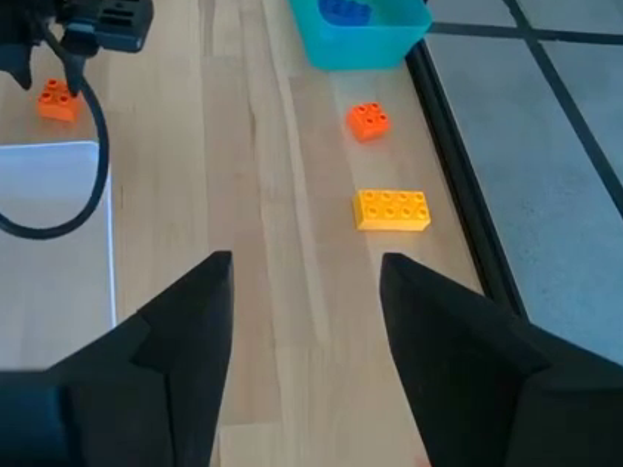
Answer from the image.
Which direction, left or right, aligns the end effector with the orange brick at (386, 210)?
right
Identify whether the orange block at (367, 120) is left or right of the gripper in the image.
right
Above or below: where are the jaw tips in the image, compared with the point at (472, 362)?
above
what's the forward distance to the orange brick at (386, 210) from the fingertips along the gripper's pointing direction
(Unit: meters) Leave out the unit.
0.312
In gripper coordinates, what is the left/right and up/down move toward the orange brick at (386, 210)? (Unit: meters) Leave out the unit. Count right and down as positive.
0.105, 0.105
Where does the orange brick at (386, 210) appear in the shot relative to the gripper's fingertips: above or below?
above
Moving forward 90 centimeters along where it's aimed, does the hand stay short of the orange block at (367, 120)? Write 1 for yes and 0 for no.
0
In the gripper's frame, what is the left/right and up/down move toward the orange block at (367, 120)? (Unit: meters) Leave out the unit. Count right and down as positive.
0.100, 0.039
